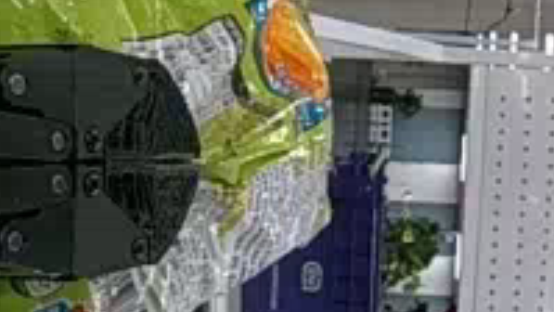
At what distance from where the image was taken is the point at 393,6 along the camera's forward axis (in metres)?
2.283

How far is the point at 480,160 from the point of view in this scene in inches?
22.57

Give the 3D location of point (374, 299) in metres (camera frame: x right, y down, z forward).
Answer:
(0.244, 0.358, 1.487)

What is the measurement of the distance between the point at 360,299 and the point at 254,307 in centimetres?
26.9

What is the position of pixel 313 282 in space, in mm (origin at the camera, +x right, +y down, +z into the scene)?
(92, 309, 1482)

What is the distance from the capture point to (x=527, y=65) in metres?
0.549

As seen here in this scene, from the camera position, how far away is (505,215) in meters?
0.574

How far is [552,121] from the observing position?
55.4 cm

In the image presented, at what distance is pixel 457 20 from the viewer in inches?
91.37

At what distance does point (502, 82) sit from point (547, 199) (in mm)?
126

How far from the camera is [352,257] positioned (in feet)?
4.741

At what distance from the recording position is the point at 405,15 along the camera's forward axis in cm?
235.2

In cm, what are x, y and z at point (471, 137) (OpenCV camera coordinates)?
(19.2, -1.8, 57.3)

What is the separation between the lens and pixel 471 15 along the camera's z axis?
2.175 meters
